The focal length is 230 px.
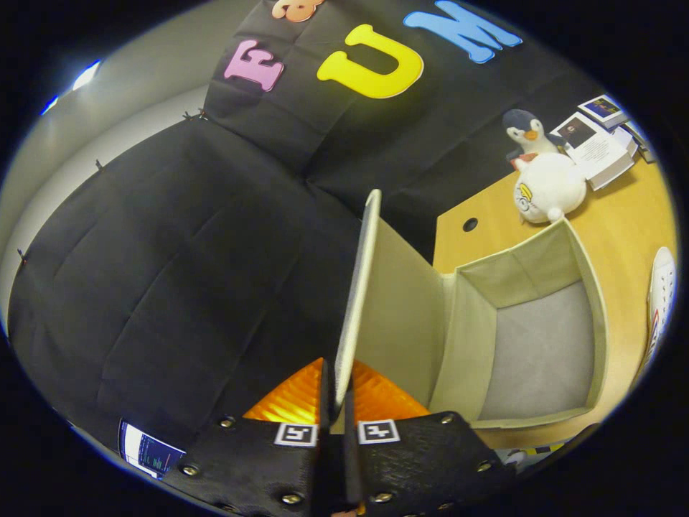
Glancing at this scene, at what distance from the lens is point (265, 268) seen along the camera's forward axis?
0.72 meters

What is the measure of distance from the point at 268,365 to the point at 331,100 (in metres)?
1.02

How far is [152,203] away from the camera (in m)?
0.57

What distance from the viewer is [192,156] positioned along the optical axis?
2.289 ft

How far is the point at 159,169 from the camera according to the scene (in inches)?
23.97

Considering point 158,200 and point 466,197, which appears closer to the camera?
point 158,200

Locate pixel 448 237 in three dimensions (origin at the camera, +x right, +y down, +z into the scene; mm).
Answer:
(346, -83, 725)

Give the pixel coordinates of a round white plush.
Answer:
(549,188)

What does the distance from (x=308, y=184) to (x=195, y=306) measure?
2.253 feet

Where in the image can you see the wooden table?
[629, 222]

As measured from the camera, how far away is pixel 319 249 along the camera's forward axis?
0.85 metres

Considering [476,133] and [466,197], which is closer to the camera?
[476,133]

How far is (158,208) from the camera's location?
576mm

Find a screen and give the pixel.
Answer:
(148, 451)

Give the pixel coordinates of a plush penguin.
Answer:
(525,133)

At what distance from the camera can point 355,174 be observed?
0.88 m

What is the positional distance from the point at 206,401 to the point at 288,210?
77.6 cm

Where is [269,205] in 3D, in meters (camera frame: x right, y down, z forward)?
(-0.270, -0.225, 0.805)

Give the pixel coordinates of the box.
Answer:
(593, 309)

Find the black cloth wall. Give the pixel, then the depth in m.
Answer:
(170, 273), 0.543 m

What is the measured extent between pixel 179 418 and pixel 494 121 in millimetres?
1368

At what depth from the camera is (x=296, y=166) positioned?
0.92 meters
